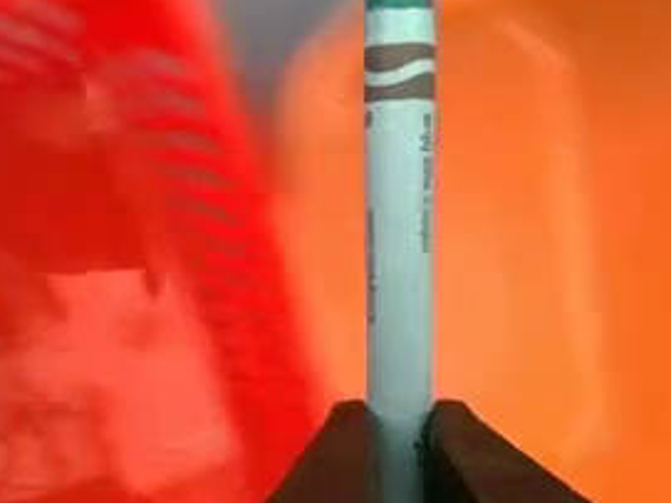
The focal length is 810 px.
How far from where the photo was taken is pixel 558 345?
232 mm

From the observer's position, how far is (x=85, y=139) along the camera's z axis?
0.174 metres

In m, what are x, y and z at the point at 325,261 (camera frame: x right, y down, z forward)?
(-0.003, 0.003, 0.199)

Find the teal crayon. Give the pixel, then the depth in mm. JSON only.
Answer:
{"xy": [399, 249], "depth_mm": 96}

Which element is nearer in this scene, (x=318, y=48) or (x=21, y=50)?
(x=21, y=50)

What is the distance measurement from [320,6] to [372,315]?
0.364 feet

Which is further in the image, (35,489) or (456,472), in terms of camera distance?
(35,489)

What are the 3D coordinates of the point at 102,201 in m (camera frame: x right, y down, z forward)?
(-0.051, -0.011, 0.178)

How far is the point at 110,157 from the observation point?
6.96 inches

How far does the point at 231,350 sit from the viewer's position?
17.8 centimetres

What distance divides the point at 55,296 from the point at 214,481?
62 mm

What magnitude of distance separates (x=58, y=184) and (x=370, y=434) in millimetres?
108

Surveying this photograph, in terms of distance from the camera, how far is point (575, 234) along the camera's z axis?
0.224 meters

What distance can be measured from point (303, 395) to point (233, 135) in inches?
1.96

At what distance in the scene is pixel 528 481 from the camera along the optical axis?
80mm

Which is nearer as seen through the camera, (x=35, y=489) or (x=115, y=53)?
(x=115, y=53)

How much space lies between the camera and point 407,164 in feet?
0.313

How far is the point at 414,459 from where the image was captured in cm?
9.7
